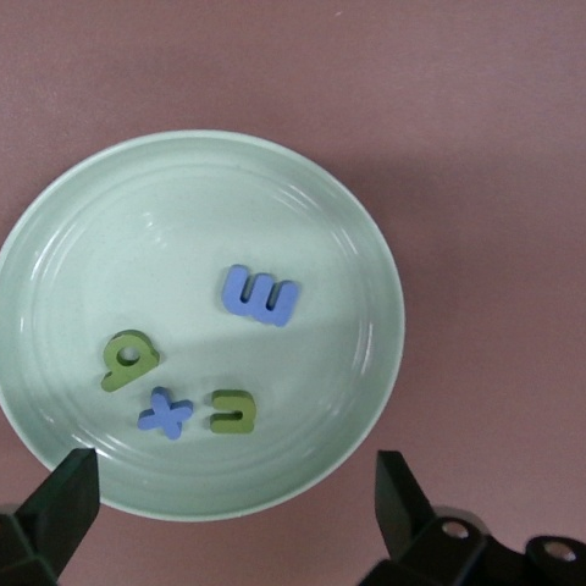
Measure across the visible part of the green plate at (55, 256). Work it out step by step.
Physical size ≈ 19.7 cm
Edge pixels: (22, 216), (368, 433)
Size in pixels = √((368 − 22)² + (433 − 216)²) = 408 px
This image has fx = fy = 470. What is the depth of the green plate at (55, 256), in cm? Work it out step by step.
Distance = focal length × physical size ÷ size in pixels = 470 × 19.7 ÷ 408 = 22.7 cm
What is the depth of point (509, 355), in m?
0.29
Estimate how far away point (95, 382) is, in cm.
24.8
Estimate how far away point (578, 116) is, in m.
0.26
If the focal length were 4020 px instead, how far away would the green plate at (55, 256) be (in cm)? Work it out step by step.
Distance = focal length × physical size ÷ size in pixels = 4020 × 19.7 ÷ 408 = 194.1 cm
